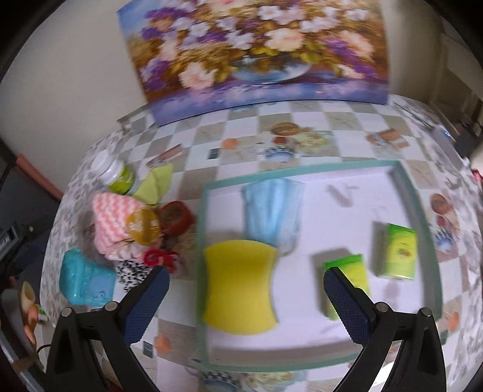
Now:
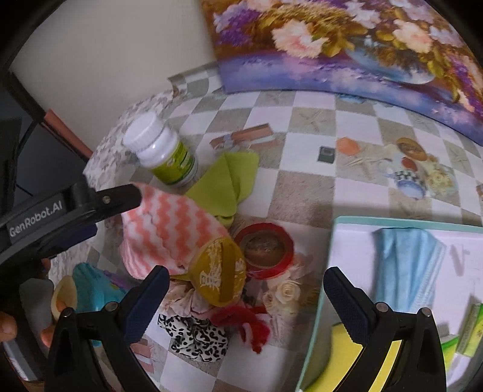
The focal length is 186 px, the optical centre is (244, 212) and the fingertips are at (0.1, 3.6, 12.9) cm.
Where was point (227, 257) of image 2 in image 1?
[146, 217]
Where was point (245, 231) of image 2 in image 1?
[162, 209]
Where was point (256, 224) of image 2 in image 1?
[168, 203]
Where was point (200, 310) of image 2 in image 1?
[136, 255]
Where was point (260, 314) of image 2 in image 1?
[172, 254]
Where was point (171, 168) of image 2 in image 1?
[121, 183]
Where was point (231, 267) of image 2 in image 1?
[148, 223]
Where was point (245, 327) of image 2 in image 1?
[160, 259]
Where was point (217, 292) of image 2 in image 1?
[140, 235]
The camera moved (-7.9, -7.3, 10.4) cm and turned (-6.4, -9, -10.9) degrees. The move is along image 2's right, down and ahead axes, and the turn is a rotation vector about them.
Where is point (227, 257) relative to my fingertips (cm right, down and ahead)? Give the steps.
Match in image 1: (146, 217)
Lens distortion: large, but it mostly cancels out here
Without the rotation = (146, 217) rotated by (6.4, 9, 10.9) degrees = (183, 182)
Shift in y = 182 - 257 = -75 px
Pixels from centre = 182 - 212 = -30 px
Depth = (focal length * move down - pixels from centre * move ahead) / shift = (186 * (-7.3) - (-30) * 10.4) / (-75) = (-1357.8 - (-312)) / (-75) = -1045.8 / (-75) = 13.9 cm
Right of the camera = (x - centre x) * depth / focal length = (227 - 244) * 13.9 / 186 = -1.3 cm
Down from the camera = (y - centre y) * depth / focal length = (257 - 212) * 13.9 / 186 = 3.4 cm
From the fingertips = (right, down, depth) - fingertips = (-1.3, 3.4, 13.9) - (0.1, 3.6, 12.9) = (-1.4, -0.2, 1.0) cm
Would closing now pinch that exact spot? maybe
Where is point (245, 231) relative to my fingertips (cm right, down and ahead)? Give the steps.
Match in image 1: (162, 209)
Lens distortion: small
Without the rotation = (162, 209) rotated by (6.4, 9, 10.9) degrees = (198, 177)
Shift in y = 177 - 231 = -54 px
Pixels from centre = 177 - 212 = -35 px
Depth = (focal length * move down - pixels from centre * move ahead) / shift = (186 * (-7.3) - (-35) * 10.4) / (-54) = (-1357.8 - (-364)) / (-54) = -993.8 / (-54) = 18.4 cm
Right of the camera = (x - centre x) * depth / focal length = (245 - 244) * 18.4 / 186 = 0.1 cm
Down from the camera = (y - centre y) * depth / focal length = (231 - 212) * 18.4 / 186 = 1.9 cm
From the fingertips = (right, down, depth) - fingertips = (0.1, 1.9, 18.4) - (0.1, 3.6, 12.9) = (0.0, -1.7, 5.5) cm
Would closing now pinch that exact spot? no
